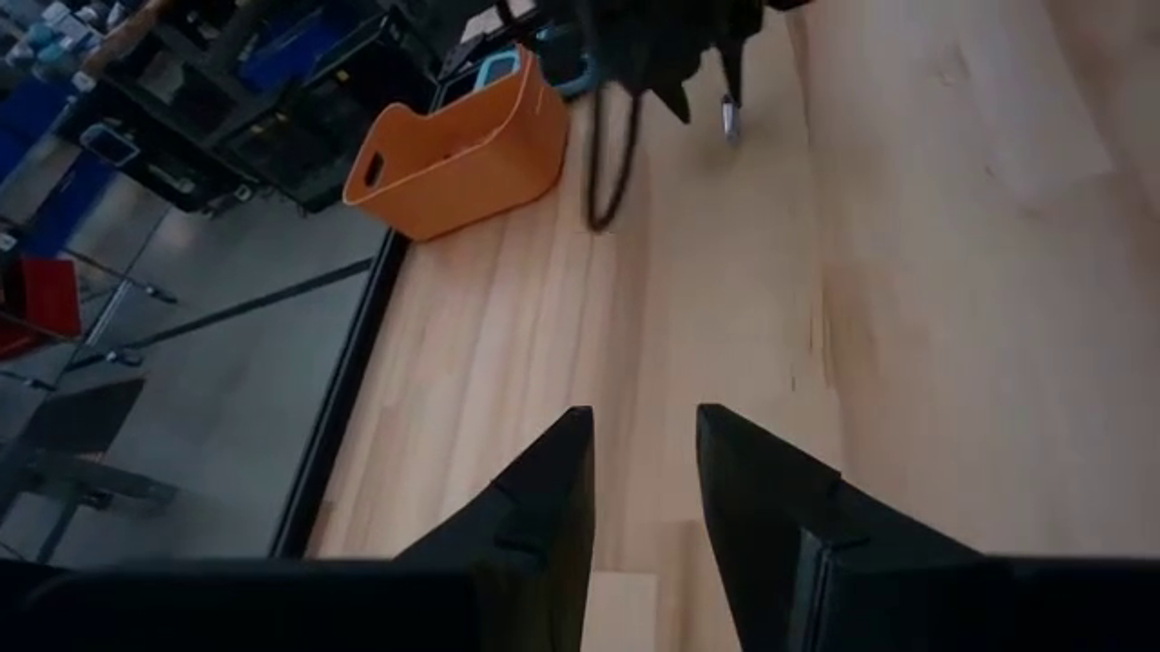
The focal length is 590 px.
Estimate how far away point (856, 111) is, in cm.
37.2
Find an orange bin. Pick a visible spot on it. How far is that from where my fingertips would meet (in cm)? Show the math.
Where the fingertips would meet: pixel (638, 434), depth ≈ 11.0 cm
Orange bin: pixel (457, 163), depth ≈ 47.2 cm
Forward = object depth − fingertip depth = 47.2 − 11.0 = 36.2 cm
Right of the fingertips ≈ -11.2 cm
Down from the fingertips ≈ -15.4 cm
Total distance = √(forward² + right² + down²) = √(36.2² + (-11.2)² + (-15.4)²) = 40.9 cm
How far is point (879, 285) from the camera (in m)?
0.31
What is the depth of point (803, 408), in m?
0.29
